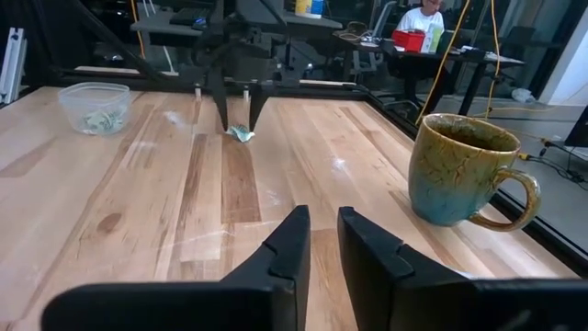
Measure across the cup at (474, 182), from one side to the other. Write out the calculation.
Actual size ≈ 12.1 cm
Opposite edges: (471, 221), (480, 120)
Size in pixels = √((480 − 471)² + (221 − 120)²) = 101 px
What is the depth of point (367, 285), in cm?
7.5
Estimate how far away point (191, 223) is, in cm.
31.2
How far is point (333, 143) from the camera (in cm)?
52.6
